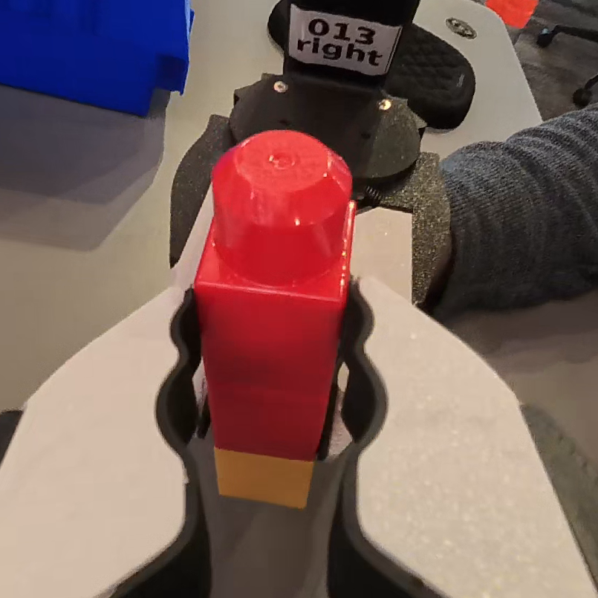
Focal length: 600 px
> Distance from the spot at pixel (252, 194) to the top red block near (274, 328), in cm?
Around 3.0 centimetres, point to point.
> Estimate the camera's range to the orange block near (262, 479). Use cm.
The orange block near (262, 479) sits about 18.3 centimetres away.
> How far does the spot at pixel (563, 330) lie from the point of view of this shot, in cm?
40.9 centimetres, roughly.
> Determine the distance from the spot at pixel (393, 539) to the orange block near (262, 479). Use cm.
About 11.8 centimetres, straight-line.
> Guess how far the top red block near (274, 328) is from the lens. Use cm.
About 12.7 centimetres from the camera.
